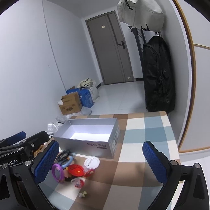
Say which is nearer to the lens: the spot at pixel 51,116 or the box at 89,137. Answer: Pretty sure it's the box at 89,137.
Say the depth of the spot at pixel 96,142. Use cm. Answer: Looks like 21 centimeters.
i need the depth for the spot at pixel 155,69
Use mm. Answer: I'd say 404 millimeters.
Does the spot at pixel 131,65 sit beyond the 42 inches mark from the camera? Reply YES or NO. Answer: YES
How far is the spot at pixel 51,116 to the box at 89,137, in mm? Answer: Somewhere around 1051 millimeters.
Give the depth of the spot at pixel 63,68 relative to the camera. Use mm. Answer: It's roughly 1410 millimeters from the lens.
